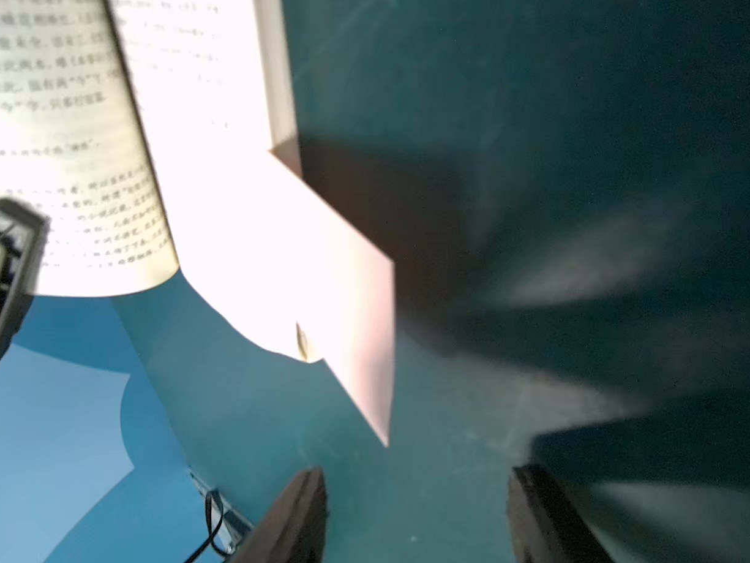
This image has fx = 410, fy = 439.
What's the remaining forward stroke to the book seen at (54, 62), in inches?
3.2 in
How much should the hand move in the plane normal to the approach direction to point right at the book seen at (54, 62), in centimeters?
left by 11.2 cm / up by 8.5 cm
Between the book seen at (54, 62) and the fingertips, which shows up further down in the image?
the fingertips
